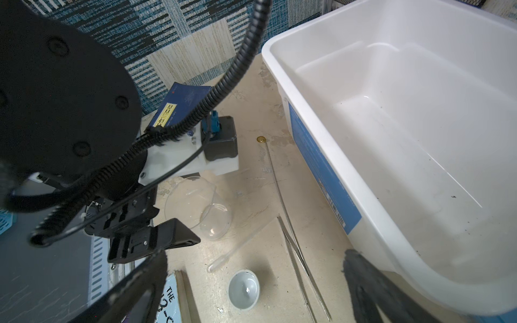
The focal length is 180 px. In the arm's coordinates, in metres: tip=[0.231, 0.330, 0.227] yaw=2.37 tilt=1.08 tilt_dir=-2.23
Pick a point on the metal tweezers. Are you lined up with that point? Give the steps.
Metal tweezers: at (296, 252)
Spot straight below the gripper: (283, 282)
Gap right in the image ≈ 0.023 m
Gap up in the image ≈ 0.036 m
Image right, in the arm's axes = (cos(yaw), sin(yaw)) = (cos(2.37), sin(2.37)) = (-0.717, 0.697)
Image up, in the arm's axes = (-sin(yaw), cos(yaw)) = (-0.697, -0.717)
Move = gap right · image right + gap up · image up = 0.023 · (-0.717, 0.697) + 0.036 · (-0.697, -0.717) = (-0.042, -0.010) m
New position = tip + move = (0.231, 0.330) + (-0.042, -0.010) = (0.189, 0.320) m
Length of the move = √((-0.042)² + (-0.010)²) = 0.043 m
Lined up (within 0.02 m)? 0.043 ≥ 0.02, so no
